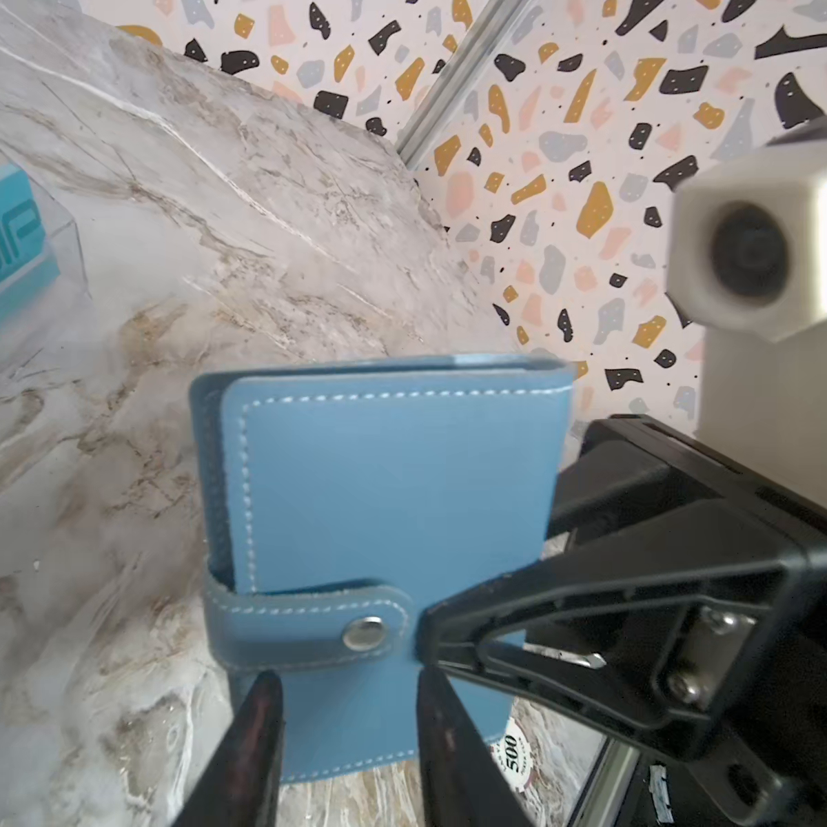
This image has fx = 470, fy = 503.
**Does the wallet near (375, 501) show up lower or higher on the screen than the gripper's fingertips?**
Higher.

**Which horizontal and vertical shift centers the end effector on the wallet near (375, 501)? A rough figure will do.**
Right by 1cm; up by 3cm.

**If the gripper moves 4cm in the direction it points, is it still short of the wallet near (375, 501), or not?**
No.

